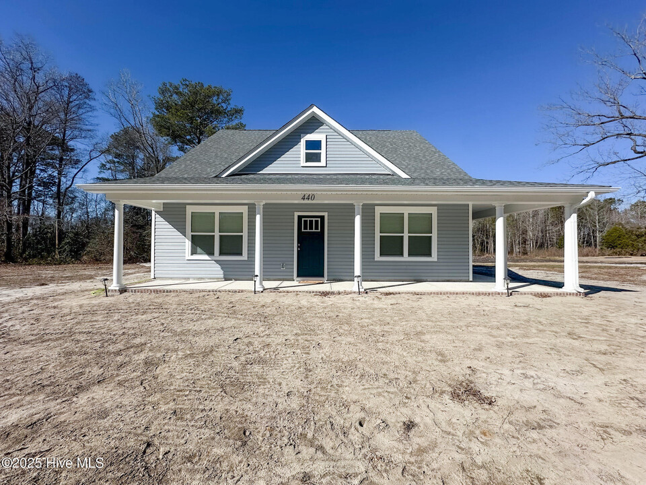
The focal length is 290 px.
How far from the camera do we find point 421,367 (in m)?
3.64

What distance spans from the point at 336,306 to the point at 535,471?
4835 millimetres

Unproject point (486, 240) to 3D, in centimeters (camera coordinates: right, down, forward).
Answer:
(1436, -15, 2541)

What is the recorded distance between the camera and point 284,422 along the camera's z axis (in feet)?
8.34

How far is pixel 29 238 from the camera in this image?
17625 millimetres

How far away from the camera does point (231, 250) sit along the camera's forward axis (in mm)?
9961

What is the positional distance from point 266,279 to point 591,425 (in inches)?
337

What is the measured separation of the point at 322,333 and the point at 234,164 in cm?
694

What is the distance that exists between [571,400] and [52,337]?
7023mm

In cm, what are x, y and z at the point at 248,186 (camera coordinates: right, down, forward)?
(-200, -150, 782)

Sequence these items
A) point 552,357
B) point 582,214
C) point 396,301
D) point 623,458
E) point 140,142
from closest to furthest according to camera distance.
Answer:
1. point 623,458
2. point 552,357
3. point 396,301
4. point 140,142
5. point 582,214

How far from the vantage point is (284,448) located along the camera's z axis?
222cm

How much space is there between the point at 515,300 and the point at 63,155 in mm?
28373

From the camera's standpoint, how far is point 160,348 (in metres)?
4.17

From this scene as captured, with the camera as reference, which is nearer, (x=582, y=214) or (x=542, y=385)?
(x=542, y=385)

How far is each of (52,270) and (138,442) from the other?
16.7 metres

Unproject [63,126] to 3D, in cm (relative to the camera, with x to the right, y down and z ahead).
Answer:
(-1813, -811, 2027)

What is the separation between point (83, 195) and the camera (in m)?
25.0

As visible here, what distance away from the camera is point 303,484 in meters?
1.89

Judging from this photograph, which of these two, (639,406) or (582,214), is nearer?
(639,406)

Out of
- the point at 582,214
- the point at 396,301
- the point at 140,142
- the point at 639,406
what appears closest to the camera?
the point at 639,406

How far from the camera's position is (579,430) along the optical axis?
248cm
